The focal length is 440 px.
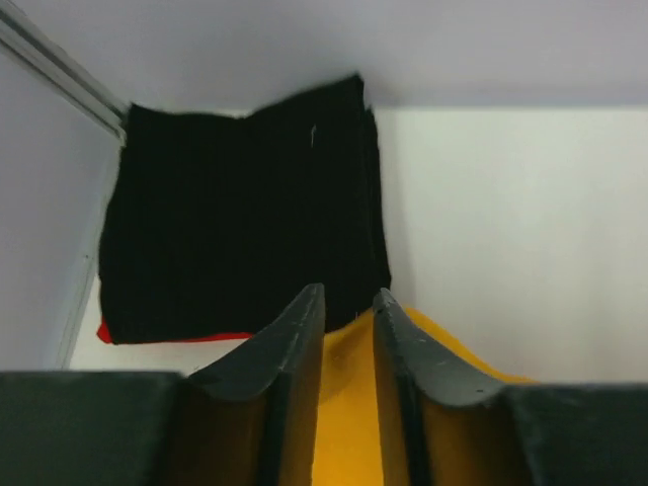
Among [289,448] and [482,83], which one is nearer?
[289,448]

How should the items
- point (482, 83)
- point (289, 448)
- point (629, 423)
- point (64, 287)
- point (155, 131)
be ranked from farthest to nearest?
1. point (64, 287)
2. point (155, 131)
3. point (482, 83)
4. point (289, 448)
5. point (629, 423)

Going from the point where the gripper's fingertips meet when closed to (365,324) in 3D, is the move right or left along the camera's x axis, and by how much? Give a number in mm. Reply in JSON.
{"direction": "right", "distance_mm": 27}

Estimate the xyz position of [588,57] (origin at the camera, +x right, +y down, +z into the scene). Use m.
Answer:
(0.231, -0.162, 0.368)

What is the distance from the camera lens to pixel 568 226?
1.237ft

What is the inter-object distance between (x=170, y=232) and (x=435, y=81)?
0.299m

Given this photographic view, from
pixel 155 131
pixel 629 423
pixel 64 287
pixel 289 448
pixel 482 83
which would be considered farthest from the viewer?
pixel 64 287

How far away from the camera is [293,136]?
0.413 m

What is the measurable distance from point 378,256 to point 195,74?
290mm

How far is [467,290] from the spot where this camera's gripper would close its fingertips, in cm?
26.5

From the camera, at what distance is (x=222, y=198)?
0.428m

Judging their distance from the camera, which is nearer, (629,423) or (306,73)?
(629,423)

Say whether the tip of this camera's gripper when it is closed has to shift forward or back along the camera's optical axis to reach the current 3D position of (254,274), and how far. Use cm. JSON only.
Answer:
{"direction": "forward", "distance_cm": 24.8}

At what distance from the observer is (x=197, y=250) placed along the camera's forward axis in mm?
418

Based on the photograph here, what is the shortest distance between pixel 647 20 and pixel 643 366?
27.0 centimetres

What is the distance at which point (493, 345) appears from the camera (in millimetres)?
364

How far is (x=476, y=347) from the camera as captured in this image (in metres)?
0.367

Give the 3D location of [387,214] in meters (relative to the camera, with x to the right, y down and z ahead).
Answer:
(0.062, -0.028, 0.424)

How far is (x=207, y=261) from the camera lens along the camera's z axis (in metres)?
0.413

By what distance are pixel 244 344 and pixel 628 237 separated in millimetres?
386

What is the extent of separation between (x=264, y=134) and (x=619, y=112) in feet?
1.115

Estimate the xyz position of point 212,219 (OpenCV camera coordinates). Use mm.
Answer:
(-107, -23, 424)

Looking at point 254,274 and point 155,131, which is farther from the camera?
point 155,131

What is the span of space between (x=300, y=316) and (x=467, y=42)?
1.149ft

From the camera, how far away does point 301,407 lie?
10.5 centimetres

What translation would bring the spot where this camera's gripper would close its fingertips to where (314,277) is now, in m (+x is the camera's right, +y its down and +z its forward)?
(-0.015, 0.011, 0.231)

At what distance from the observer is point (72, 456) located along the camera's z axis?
0.103 ft
